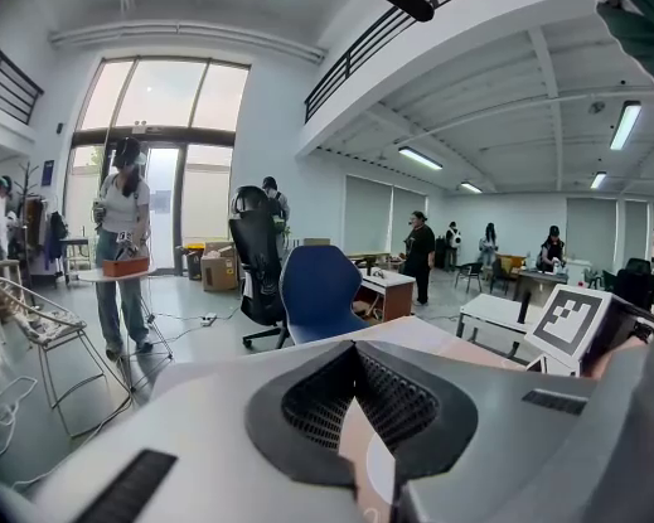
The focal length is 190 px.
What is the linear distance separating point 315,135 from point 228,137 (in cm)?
179.6

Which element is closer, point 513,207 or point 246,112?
point 246,112

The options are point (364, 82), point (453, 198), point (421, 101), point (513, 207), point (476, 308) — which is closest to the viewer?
point (476, 308)

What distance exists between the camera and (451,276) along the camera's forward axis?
438.0 cm

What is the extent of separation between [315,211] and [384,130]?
6.560 feet

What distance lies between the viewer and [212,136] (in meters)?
2.895

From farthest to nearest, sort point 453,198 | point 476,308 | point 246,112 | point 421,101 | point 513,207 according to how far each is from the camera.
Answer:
point 453,198, point 513,207, point 246,112, point 421,101, point 476,308

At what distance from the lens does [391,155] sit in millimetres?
3458

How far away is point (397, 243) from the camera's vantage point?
5159mm

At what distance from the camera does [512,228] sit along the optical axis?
11.717ft

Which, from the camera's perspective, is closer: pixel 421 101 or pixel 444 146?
pixel 421 101

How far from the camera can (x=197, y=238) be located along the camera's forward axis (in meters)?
3.192

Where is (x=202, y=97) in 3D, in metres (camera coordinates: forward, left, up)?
(2.597, 2.471, 3.014)

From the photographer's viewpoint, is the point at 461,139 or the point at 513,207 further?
the point at 513,207

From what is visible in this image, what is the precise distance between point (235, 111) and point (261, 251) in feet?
11.979

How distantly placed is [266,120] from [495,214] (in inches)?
234.80

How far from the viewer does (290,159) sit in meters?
3.385

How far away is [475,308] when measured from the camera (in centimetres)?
94.9

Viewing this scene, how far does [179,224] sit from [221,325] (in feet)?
7.816

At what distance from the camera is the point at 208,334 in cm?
148.6

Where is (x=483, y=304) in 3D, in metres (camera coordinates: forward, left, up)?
(0.987, -1.000, -0.296)

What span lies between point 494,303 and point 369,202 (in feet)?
12.854

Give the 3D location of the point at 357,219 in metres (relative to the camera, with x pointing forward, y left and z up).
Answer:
(4.375, -0.705, 0.984)
